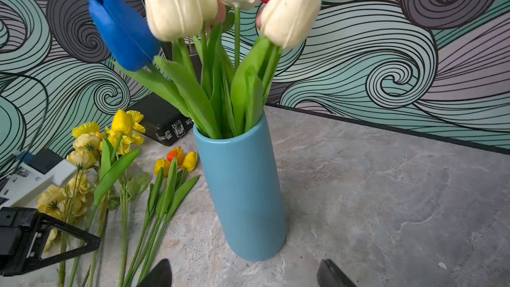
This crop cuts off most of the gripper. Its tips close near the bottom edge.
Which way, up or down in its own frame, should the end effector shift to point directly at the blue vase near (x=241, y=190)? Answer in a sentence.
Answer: You'd move down.
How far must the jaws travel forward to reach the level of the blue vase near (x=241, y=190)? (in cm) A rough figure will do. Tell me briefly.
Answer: Looks like 11 centimeters.
